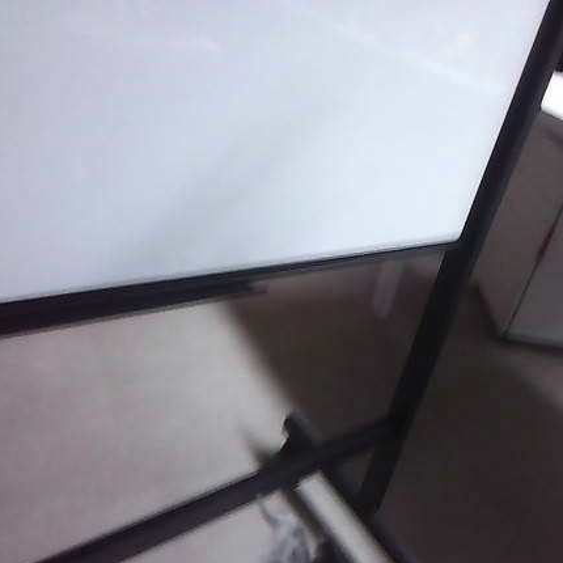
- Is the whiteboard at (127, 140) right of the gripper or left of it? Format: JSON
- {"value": "left"}
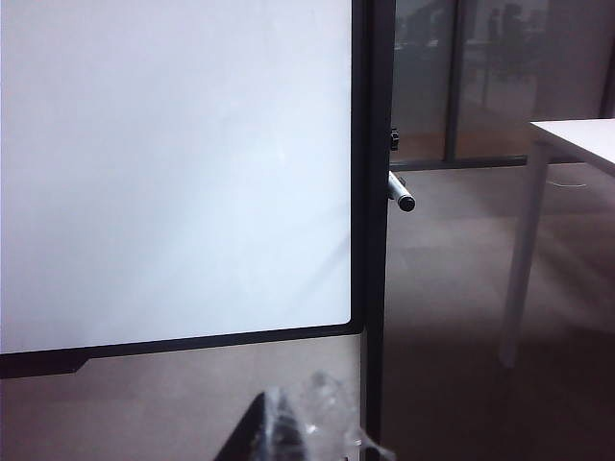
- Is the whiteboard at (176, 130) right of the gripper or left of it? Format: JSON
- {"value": "left"}
